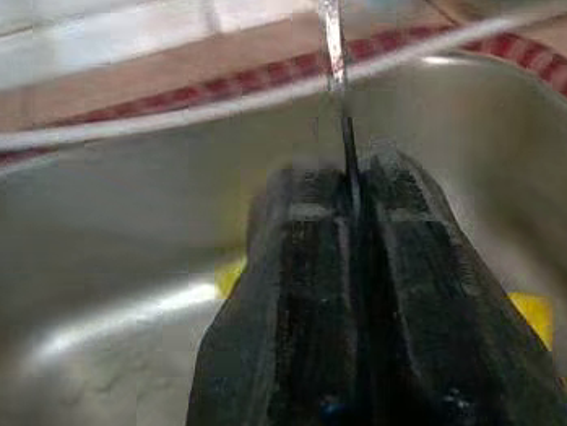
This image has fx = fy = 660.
checking depth order, the surface at 449,249 or the surface at 288,56 nearer the camera?
the surface at 449,249
What is the true 3D distance from the surface at 283,231 to the surface at 395,353 (centimetres)?
1.9 centimeters
What's the depth of the surface at 306,239 in this frame (centimetres)?
7.5 centimeters
Which is nearer to us in this shot, the surface at 480,10 or the surface at 283,231?
the surface at 283,231
Is the surface at 395,353 at a shallower depth than the surface at 265,25? Answer yes or no.
yes
How far is the surface at 306,239 away from the surface at 265,25 (centimetres)?
40.2 centimeters
Could you tell me how far apart the surface at 480,10 and the surface at 288,56 really are (centimetres)?
12.4 centimeters
